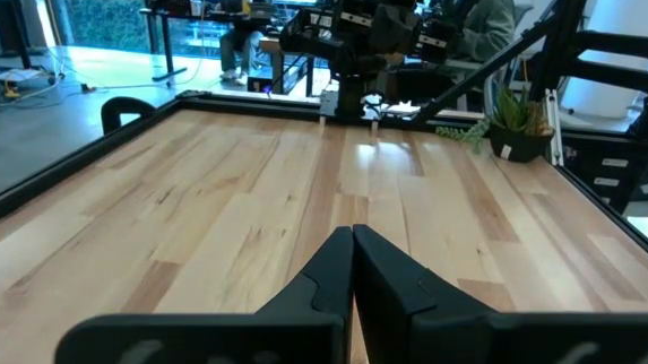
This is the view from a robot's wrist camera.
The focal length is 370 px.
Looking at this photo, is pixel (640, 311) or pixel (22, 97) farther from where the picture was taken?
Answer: pixel (22, 97)
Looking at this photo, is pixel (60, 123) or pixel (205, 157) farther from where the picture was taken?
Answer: pixel (60, 123)
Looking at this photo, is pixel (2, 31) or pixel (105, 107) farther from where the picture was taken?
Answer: pixel (2, 31)
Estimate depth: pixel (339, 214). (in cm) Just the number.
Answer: 44.9
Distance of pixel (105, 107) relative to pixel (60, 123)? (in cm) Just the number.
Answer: 271.8
